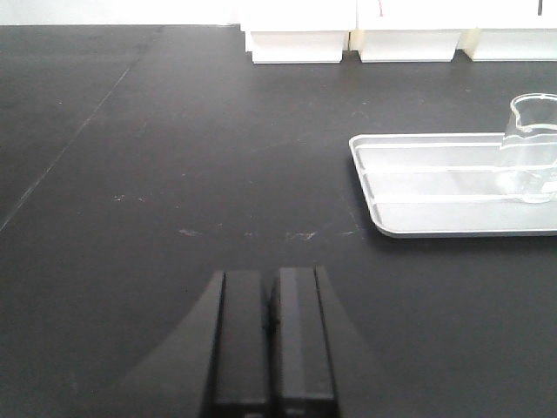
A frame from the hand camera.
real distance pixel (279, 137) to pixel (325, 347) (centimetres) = 37.5
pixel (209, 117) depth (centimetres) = 48.6
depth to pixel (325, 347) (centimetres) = 8.4
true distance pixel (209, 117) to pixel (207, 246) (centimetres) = 21.1
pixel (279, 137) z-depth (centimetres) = 44.8
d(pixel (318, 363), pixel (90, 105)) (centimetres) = 50.6
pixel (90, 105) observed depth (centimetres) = 51.3
